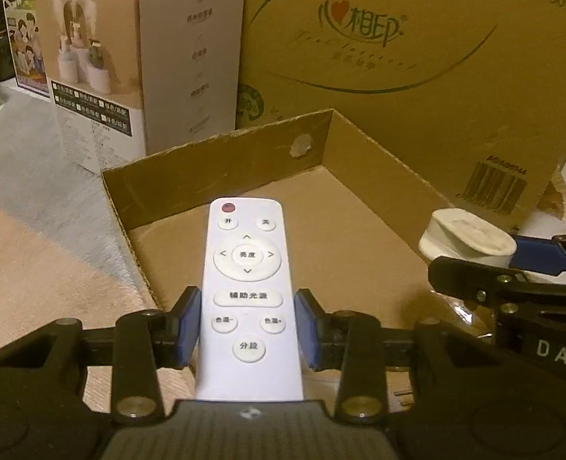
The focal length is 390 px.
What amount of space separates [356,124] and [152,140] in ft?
0.59

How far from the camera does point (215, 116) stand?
34.5 centimetres

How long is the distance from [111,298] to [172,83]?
16.4cm

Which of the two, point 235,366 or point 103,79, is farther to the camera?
point 103,79

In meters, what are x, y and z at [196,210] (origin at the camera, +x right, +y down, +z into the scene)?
(-0.071, -0.016, 0.312)

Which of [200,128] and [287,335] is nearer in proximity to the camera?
[287,335]

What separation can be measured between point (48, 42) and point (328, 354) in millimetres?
319

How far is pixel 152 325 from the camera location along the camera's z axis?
0.10 meters

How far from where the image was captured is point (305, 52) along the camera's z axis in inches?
12.32

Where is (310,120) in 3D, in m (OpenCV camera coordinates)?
(0.025, -0.096, 0.329)

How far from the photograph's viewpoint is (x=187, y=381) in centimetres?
21.2

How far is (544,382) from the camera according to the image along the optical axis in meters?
0.06

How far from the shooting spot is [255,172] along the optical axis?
0.33m

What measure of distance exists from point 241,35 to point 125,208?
0.632ft

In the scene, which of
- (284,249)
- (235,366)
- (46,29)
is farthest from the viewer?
(46,29)

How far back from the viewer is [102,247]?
27.8cm

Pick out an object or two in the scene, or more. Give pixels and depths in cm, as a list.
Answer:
- white remote (247, 289): 15.4 cm
- tan mat (2, 258): 25.0 cm

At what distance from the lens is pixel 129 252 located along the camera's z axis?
0.689 ft
